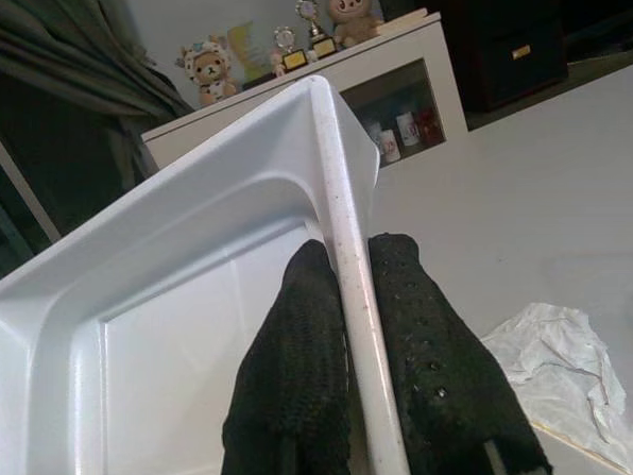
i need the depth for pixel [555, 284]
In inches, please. around 10.8 in
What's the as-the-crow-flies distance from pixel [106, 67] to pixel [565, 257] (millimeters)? around 1208 mm
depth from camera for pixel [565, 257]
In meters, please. around 0.295 m
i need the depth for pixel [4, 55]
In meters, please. around 1.081 m
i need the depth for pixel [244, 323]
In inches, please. around 5.3 in
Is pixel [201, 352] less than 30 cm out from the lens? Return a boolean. true
